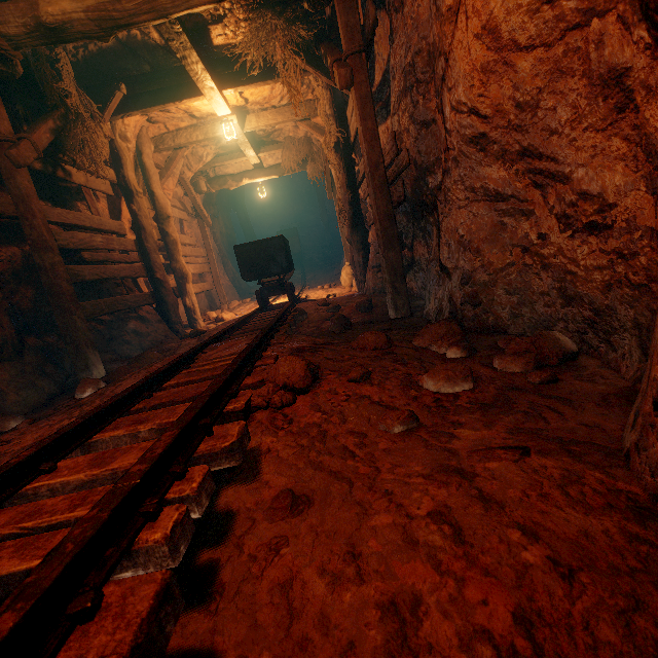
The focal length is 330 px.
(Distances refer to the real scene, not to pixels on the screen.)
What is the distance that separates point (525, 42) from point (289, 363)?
7.37ft

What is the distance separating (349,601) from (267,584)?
25 cm

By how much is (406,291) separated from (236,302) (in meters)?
7.27

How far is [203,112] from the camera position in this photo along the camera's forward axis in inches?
284

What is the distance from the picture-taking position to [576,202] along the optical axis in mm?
1870

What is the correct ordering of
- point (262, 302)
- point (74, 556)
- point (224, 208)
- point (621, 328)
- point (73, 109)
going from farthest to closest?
point (224, 208) → point (262, 302) → point (73, 109) → point (621, 328) → point (74, 556)

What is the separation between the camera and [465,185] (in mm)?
2854

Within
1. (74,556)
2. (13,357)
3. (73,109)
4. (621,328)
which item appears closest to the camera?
(74,556)

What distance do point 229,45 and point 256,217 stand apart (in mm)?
17001

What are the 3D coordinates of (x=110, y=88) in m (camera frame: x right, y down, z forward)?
(-3.51, -3.86, 5.29)

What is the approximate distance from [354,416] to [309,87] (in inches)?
310

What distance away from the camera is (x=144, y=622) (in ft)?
2.14

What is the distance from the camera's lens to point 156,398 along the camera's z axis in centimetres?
220

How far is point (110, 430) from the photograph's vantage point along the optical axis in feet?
5.86

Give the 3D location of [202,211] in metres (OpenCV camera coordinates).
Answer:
(-3.74, -3.47, 9.69)

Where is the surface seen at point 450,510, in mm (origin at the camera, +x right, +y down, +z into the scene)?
(359, 535, 969)

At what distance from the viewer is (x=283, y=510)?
122 centimetres

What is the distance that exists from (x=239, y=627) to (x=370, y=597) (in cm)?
35

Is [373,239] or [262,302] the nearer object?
[373,239]

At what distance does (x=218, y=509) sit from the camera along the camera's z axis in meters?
1.28

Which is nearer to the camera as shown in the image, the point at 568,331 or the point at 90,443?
the point at 90,443

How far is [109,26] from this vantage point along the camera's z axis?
3.41 m

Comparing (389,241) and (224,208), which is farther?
(224,208)
